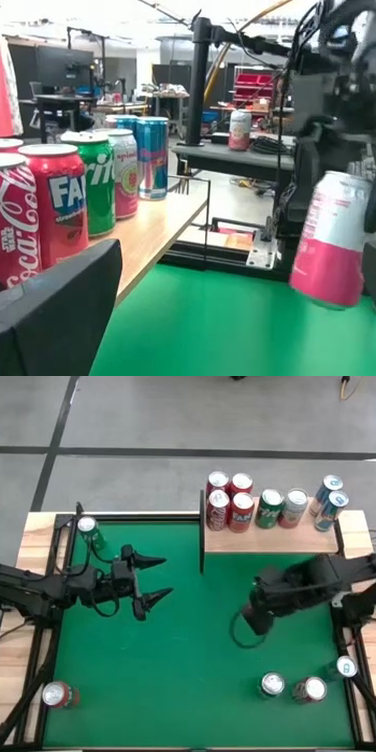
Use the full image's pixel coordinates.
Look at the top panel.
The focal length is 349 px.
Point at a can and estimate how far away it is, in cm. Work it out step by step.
Position in the image: (331, 241)
Edge pixels: (321, 299), (355, 176)
Span in the image = sqrt((355 - 321)^2 + (299 - 176)^2) = 128 px
Actual span ≈ 11.4 cm
Distance = focal length * actual span / span in the image = 349 * 11.4 / 128 = 31.1 cm
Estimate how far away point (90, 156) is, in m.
0.394
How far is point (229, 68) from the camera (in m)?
4.842
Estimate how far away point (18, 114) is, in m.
4.665
